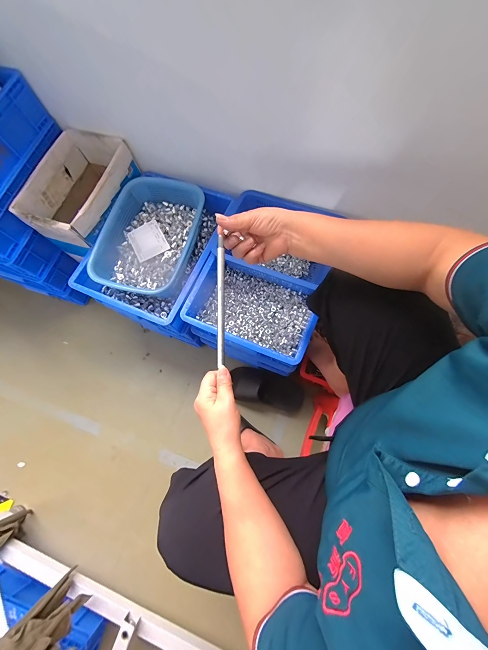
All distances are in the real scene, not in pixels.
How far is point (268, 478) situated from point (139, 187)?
804 mm

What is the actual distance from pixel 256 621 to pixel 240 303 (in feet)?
1.914

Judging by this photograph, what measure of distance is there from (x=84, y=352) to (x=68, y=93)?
0.753 metres

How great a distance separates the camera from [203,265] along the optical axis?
658mm

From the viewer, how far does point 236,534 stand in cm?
32.7

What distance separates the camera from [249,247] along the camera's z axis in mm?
406

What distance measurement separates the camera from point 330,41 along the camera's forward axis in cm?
41.7

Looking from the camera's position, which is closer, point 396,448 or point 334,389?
point 396,448

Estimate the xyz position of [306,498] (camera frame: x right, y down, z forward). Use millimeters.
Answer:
(102, 283, 419)

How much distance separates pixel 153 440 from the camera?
2.763ft

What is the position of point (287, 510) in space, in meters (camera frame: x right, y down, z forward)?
(0.069, 0.292, 0.405)

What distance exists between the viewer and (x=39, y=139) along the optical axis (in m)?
0.699

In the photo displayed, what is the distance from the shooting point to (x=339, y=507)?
26.2cm

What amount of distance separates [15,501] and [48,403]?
0.293 metres

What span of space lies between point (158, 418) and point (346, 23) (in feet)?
3.282

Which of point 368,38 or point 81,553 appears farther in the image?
point 81,553

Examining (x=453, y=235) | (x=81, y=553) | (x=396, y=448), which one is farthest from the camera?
(x=81, y=553)

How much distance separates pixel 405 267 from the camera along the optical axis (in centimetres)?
33.5

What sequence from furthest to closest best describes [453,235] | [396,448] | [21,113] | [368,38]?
1. [21,113]
2. [368,38]
3. [453,235]
4. [396,448]

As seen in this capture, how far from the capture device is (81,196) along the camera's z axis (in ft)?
2.893

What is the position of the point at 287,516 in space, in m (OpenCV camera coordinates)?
(0.067, 0.296, 0.397)

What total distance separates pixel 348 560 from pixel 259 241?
40.0cm

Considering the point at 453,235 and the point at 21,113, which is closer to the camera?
the point at 453,235
